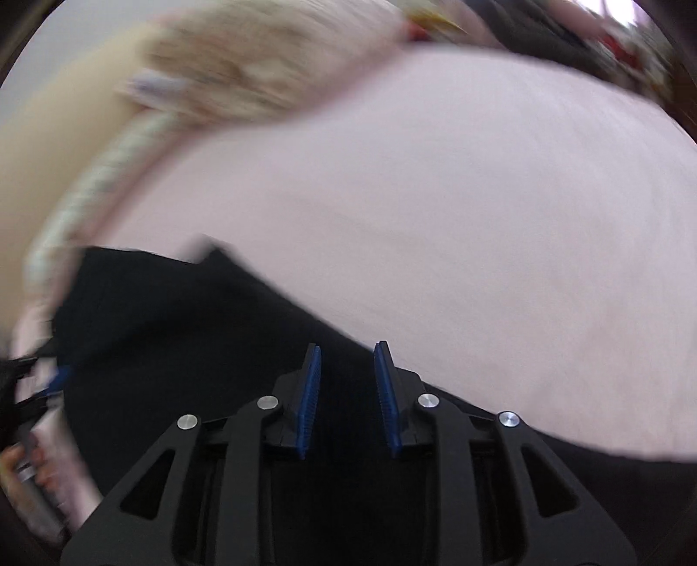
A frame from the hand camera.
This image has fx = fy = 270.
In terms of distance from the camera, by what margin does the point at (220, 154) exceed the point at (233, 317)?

The point at (220, 154) is farther by 20.0 centimeters.

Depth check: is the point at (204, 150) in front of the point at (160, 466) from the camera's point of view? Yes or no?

No

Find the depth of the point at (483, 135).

Looks like 25.2 centimeters.

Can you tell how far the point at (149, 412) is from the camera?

Approximately 14.9 centimeters.

